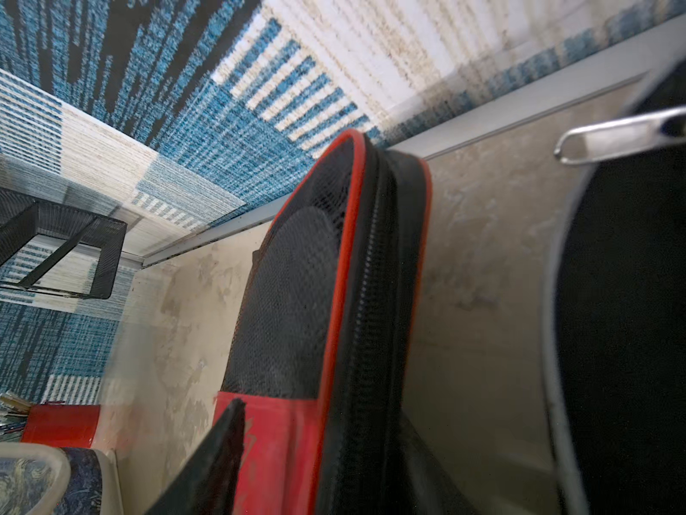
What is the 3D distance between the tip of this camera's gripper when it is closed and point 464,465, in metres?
0.07

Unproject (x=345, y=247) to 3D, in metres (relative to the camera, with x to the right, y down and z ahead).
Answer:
(0.000, -0.003, 0.083)

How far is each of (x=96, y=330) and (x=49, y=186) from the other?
466mm

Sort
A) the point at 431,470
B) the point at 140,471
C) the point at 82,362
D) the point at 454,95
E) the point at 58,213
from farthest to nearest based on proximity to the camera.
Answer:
the point at 82,362, the point at 58,213, the point at 140,471, the point at 454,95, the point at 431,470

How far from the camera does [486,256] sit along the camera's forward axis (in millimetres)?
139

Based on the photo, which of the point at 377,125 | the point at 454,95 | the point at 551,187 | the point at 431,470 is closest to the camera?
the point at 431,470

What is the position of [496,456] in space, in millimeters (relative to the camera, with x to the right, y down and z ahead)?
(57, 70, 116)

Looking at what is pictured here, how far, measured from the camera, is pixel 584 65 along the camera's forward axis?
0.15m

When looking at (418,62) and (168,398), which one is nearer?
(418,62)

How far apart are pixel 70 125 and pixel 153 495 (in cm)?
37.8

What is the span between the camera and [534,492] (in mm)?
107

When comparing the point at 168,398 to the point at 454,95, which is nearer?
the point at 454,95

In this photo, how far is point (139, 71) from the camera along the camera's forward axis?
19.7 centimetres

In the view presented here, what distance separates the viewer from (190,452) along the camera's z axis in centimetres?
26.8

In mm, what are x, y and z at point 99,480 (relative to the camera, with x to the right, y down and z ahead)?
(-312, 267, 339)

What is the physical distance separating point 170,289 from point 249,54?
418 mm

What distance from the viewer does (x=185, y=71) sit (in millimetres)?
193

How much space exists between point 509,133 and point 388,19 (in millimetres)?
81

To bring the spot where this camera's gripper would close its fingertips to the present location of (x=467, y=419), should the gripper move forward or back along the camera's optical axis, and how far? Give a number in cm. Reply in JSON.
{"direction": "forward", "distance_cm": 3.0}

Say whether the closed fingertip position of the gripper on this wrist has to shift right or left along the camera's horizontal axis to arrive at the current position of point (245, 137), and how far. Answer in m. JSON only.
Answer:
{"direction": "left", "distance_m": 0.078}

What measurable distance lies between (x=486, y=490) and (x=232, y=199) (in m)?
0.35

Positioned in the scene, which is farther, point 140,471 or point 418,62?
point 140,471

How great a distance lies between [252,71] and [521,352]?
0.21m

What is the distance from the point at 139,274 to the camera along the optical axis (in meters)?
0.69

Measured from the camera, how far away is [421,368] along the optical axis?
144 mm

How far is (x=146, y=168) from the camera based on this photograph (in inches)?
12.81

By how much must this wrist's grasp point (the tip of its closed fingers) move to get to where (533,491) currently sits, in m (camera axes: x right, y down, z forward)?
(0.074, 0.025, 0.012)
